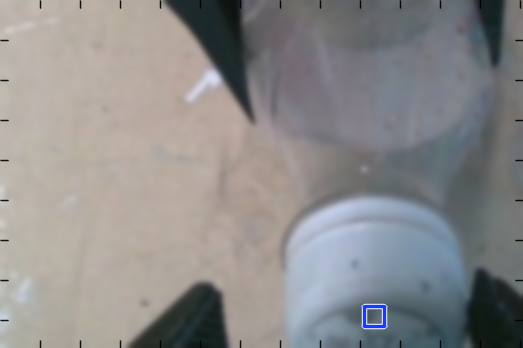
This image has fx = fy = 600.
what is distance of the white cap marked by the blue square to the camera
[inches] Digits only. 3.6
